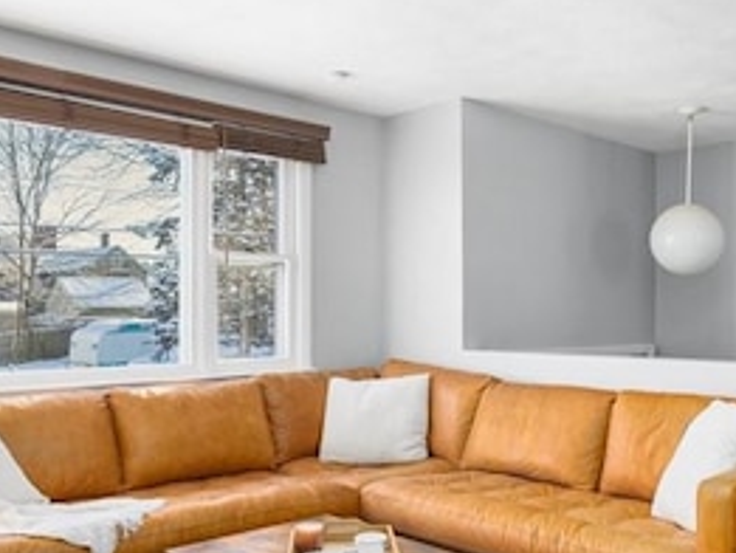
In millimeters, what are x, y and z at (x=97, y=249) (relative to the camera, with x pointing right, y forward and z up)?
(-1181, 3759, 105)

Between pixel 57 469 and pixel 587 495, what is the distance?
1988mm

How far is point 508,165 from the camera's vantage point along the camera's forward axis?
453 centimetres

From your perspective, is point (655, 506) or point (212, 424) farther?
point (212, 424)

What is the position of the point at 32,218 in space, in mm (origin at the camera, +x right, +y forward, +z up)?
(-1388, 3595, 228)

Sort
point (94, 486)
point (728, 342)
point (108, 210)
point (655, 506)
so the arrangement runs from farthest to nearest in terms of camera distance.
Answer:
point (728, 342), point (108, 210), point (94, 486), point (655, 506)

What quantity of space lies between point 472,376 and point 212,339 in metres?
1.28

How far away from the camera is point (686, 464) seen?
2.58 meters

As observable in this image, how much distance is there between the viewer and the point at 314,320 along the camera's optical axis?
4388 mm

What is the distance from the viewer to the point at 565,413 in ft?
10.8

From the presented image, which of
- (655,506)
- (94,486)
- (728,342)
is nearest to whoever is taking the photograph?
(655,506)

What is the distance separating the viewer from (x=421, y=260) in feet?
14.7

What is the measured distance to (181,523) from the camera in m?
2.71

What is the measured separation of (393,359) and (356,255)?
624 mm

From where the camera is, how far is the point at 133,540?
2.59 m

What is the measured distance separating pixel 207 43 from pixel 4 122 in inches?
34.7

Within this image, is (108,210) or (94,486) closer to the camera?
(94,486)

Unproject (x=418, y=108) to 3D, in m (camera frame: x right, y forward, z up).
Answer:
(0.30, 4.52, 0.91)

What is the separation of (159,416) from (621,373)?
1983mm

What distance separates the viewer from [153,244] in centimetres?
395

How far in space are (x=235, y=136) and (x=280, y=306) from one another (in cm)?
89

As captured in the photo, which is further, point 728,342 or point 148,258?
point 728,342

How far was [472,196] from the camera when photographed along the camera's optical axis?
4305 millimetres
